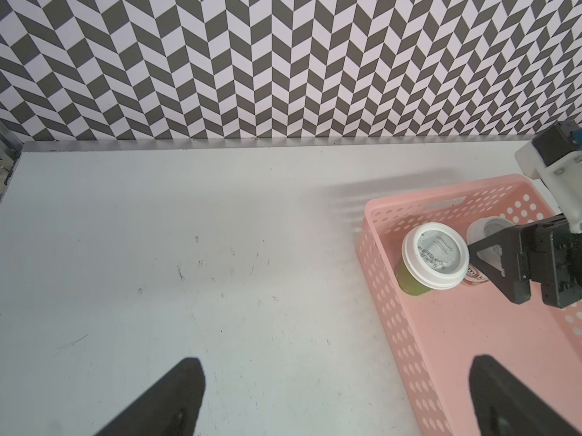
Straight-line check: does the pink perforated basket seen at <384, 283> lie within 0.1 meters of the fingertips?
no
quick one: gripper goes right, does it move toward the green-sided yogurt tub seen at <435, 259>?
yes
Is it true that advancing the gripper 0.1 meters would make its fingertips overshoot the green-sided yogurt tub seen at <435, 259>?
no
